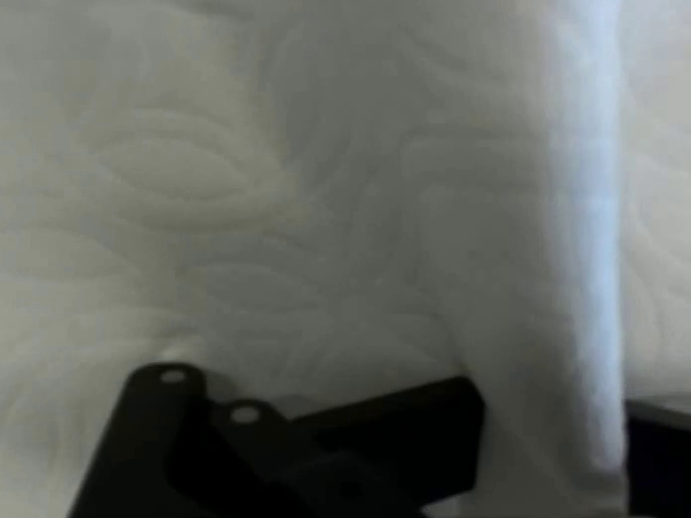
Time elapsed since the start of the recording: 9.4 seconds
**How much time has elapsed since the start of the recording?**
The elapsed time since the start of the recording is 9.4 seconds.

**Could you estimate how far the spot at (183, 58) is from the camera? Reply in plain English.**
Somewhere near 12.2 centimeters.

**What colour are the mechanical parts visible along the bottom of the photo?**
The mechanical parts along the bottom are black.

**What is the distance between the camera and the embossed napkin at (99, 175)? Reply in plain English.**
It's 12.6 centimeters away.

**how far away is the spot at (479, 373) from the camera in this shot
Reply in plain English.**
13.3 centimeters or so.

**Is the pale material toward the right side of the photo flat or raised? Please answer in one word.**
Raised

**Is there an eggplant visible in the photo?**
No, there is not.

